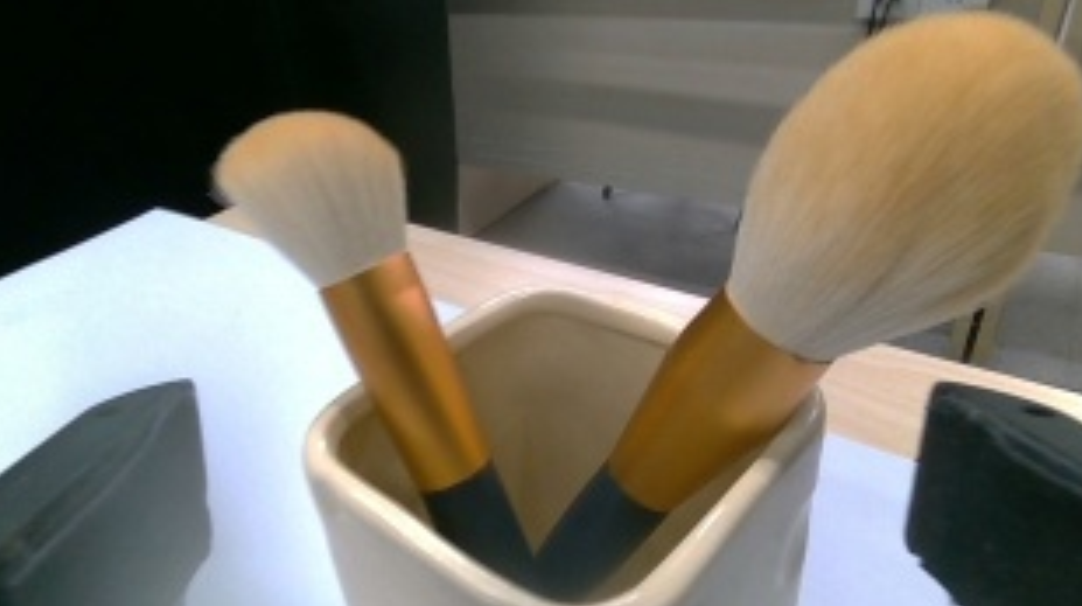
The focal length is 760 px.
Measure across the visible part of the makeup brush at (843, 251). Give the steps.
Actual size ≈ 12.3 cm
Endpoints: (537, 558), (1052, 43)
Size in pixels = sqrt((1052 - 537)^2 + (558 - 43)^2) = 728 px
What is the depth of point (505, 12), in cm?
151.1
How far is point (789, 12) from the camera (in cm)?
120.8
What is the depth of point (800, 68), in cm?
124.2
